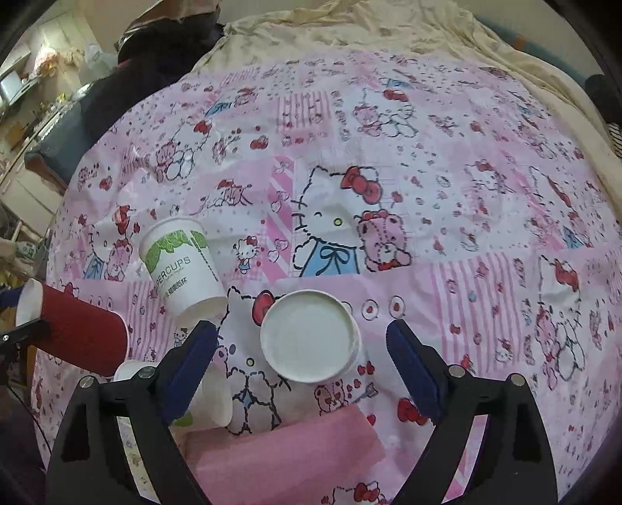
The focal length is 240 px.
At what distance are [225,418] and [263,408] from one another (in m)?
0.04

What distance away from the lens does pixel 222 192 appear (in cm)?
26.7

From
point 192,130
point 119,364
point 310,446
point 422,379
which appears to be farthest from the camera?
point 192,130

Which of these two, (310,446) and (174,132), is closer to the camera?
(310,446)

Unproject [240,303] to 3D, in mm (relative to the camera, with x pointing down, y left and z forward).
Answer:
(40, 54, 207)

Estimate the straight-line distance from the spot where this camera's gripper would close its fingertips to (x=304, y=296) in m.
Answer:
0.02

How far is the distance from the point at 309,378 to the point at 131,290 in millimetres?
239

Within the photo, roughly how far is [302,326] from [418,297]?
0.339 ft

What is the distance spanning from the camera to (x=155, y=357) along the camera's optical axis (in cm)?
19.3

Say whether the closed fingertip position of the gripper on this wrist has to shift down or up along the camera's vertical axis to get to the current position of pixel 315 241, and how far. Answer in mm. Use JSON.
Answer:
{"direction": "up", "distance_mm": 52}

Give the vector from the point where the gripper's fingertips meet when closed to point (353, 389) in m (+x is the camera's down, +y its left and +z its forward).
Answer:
(0.067, -0.040, 0.037)

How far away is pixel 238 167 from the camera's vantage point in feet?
0.93

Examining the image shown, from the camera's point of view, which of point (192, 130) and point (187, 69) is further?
point (187, 69)

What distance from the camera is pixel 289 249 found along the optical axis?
0.23 meters

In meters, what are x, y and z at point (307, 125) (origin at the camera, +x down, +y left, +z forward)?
(-0.183, -0.009, 0.293)

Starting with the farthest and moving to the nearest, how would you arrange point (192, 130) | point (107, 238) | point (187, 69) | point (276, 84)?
point (187, 69) > point (276, 84) > point (192, 130) > point (107, 238)

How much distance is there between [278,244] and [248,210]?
5.3 centimetres

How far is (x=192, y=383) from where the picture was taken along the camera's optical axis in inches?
3.04

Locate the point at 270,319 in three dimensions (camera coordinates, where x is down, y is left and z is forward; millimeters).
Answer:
(34, 17, 130)

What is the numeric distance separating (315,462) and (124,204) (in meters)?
0.39

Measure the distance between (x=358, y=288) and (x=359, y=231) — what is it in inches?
2.09

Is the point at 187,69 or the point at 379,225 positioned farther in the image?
the point at 187,69

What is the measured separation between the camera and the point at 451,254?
0.583ft

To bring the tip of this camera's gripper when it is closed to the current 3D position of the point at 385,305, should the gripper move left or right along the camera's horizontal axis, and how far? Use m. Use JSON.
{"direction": "right", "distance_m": 0.066}

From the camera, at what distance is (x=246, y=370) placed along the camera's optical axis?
0.18 meters

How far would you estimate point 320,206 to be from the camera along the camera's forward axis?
9.33 inches

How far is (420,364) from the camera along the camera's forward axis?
0.07 metres
